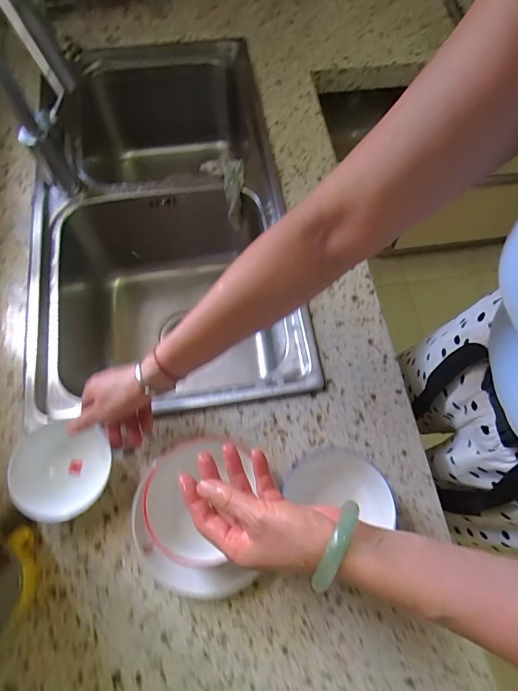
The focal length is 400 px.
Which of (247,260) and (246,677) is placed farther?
(246,677)

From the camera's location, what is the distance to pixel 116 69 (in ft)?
2.664

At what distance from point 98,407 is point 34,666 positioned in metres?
0.288

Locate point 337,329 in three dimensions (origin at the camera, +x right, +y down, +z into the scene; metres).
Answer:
(0.114, -0.022, 0.586)

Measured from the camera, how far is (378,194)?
0.310m

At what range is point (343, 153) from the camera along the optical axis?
3.729 feet

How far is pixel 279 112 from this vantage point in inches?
30.05

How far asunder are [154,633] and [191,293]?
601mm

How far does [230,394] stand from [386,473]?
0.227m

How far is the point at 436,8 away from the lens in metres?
0.903

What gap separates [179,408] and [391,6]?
38.86 inches

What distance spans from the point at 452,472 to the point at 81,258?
0.708 m

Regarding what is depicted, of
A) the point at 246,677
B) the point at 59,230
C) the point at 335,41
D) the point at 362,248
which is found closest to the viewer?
the point at 362,248

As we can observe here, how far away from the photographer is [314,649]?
434 mm

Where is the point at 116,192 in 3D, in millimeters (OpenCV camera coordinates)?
(-237, -252, 691)

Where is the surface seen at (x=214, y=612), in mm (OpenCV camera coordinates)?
(-50, 304, 448)

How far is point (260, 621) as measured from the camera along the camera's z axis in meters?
0.444

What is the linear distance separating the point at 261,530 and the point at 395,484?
0.281m

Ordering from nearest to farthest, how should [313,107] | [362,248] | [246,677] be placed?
1. [362,248]
2. [246,677]
3. [313,107]

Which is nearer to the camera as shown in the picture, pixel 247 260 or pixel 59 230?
pixel 247 260

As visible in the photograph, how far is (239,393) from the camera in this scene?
544 millimetres

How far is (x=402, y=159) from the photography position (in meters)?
0.289
